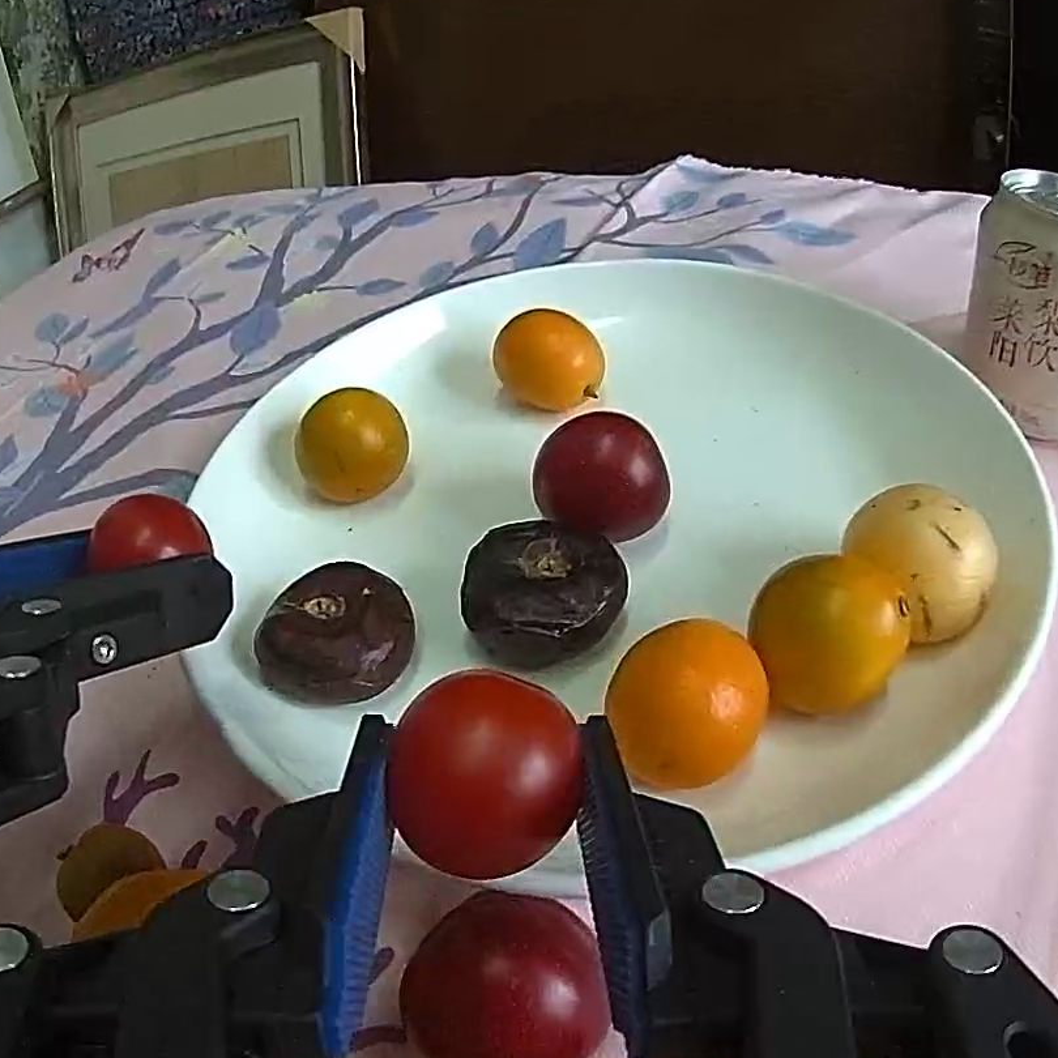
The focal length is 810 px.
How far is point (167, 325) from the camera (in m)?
0.41
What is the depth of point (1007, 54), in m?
0.69
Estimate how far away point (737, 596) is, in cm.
21.5
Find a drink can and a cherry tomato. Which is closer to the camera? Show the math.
Drink can: pixel (1052, 298), depth ≈ 21.2 cm
Cherry tomato: pixel (485, 764), depth ≈ 10.2 cm
Depths: 10.2 < 21.2
Closer: cherry tomato
